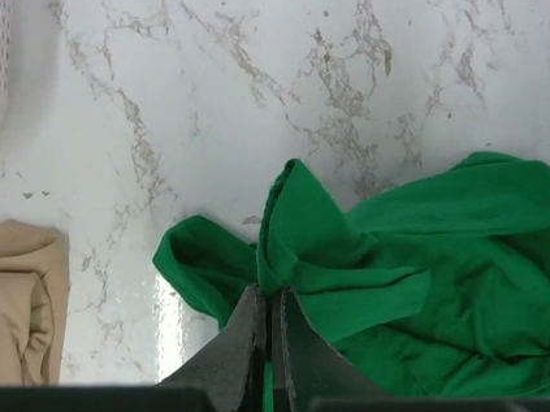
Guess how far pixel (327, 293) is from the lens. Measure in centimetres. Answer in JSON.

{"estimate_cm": 16.5}

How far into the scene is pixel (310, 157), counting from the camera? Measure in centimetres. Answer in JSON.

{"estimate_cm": 39.8}

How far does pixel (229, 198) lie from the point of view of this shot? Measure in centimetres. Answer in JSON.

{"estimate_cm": 39.3}

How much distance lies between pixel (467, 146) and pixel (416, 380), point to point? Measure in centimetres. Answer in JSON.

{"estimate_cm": 18.6}

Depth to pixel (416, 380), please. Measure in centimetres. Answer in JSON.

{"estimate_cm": 37.5}

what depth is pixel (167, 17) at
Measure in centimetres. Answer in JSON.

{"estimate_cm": 39.7}

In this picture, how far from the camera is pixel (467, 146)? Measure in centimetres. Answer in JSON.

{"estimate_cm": 40.4}

